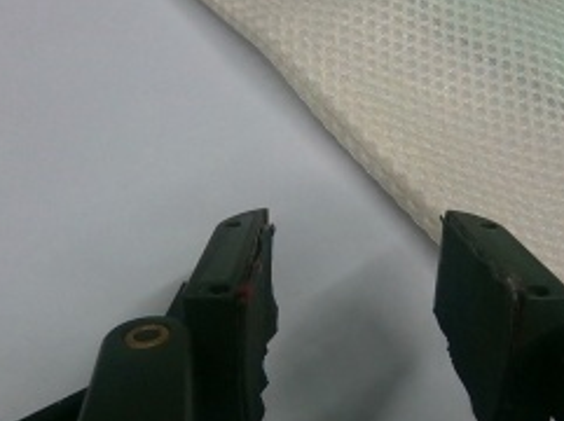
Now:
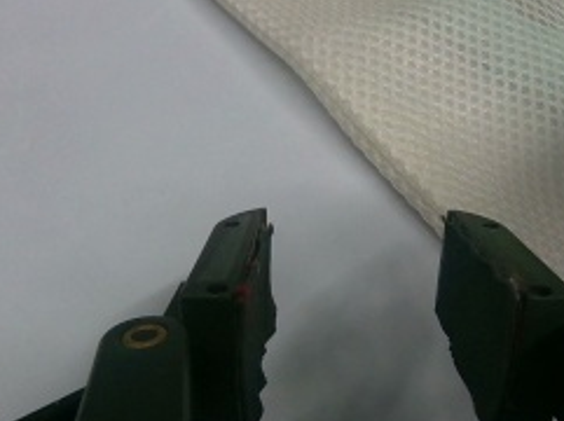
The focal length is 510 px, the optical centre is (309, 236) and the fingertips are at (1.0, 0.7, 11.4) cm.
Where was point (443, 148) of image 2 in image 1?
[419, 129]
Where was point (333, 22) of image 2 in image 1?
[301, 0]
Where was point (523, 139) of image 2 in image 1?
[504, 116]
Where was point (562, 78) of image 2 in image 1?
[545, 51]
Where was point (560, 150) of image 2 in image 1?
[544, 128]
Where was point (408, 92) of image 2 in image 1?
[381, 71]
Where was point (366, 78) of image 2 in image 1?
[336, 58]
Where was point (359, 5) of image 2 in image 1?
out of view
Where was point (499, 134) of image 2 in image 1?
[479, 112]
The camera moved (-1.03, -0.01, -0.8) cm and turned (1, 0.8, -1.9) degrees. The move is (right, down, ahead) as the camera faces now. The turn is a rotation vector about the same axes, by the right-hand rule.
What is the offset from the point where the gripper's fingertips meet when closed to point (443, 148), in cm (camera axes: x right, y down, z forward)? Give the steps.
In image 1: (419, 129)
Lens distortion: small
Corrected for the turn = (419, 129) rotated by (-1, -0.8, 1.9) degrees = (415, 142)
Shift in x = 415 - 443 = -28 px
Pixels from centre = 415 - 309 = 106 px
Depth = (focal length · move right - pixels from centre · move ahead) / shift = (510 · (-1.03) - 106 · (-0.8)) / (-28) = (-525.3 - (-84.8)) / (-28) = -440.5 / (-28) = 15.7 cm
Right of the camera = (x - centre x) · depth / focal length = (443 - 309) · 15.7 / 510 = 4.1 cm
Down from the camera = (y - centre y) · depth / focal length = (148 - 236) · 15.7 / 510 = -2.7 cm
Offset = (right, down, depth) - fingertips = (4.1, -2.7, 15.7) - (1.0, 0.7, 11.4) = (3.1, -3.4, 4.3) cm
Between the fingers? no
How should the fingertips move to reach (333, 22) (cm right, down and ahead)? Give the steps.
In image 1: (301, 0)
Lens distortion: small
Corrected for the turn = (301, 0) rotated by (-1, -0.8, 1.9) degrees = (302, 10)
Shift in x = 302 - 333 = -31 px
Pixels from centre = 302 - 309 = -7 px
Depth = (focal length · move right - pixels from centre · move ahead) / shift = (510 · (-1.03) - (-7) · (-0.8)) / (-31) = (-525.3 - 5.6) / (-31) = -530.9 / (-31) = 17.1 cm
Right of the camera = (x - centre x) · depth / focal length = (333 - 309) · 17.1 / 510 = 0.8 cm
Down from the camera = (y - centre y) · depth / focal length = (22 - 236) · 17.1 / 510 = -7.2 cm
Offset = (right, down, depth) - fingertips = (0.8, -7.2, 17.1) - (1.0, 0.7, 11.4) = (-0.2, -7.9, 5.7) cm
Between the fingers? no
